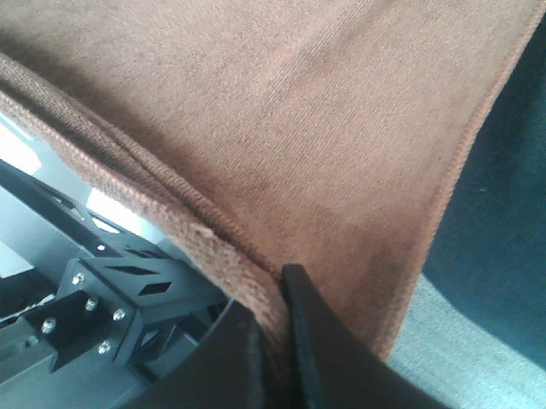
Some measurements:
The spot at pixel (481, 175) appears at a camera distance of 25.9 centimeters.
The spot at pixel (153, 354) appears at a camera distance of 42.3 centimeters.
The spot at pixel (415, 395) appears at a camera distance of 6.3 centimeters.
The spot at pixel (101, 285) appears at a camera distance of 36.7 centimeters.
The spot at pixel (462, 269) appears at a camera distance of 27.1 centimeters.
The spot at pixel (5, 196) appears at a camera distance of 44.2 centimeters.
